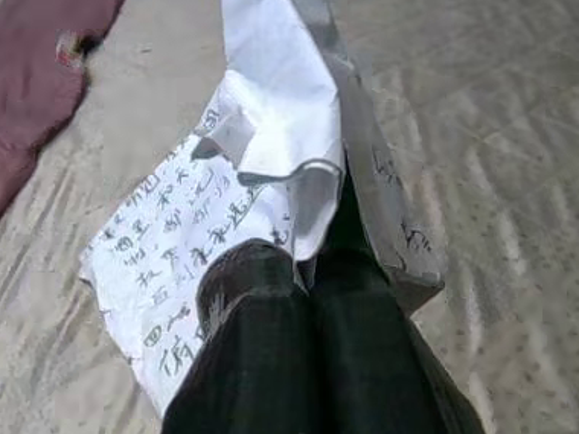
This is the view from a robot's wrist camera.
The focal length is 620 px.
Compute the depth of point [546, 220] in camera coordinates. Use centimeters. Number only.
65.5
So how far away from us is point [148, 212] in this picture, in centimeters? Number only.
15.4
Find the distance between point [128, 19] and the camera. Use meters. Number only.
1.027
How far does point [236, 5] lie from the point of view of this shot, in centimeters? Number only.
11.0
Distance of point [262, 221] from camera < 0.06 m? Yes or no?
no
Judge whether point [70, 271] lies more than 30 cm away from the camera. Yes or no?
yes
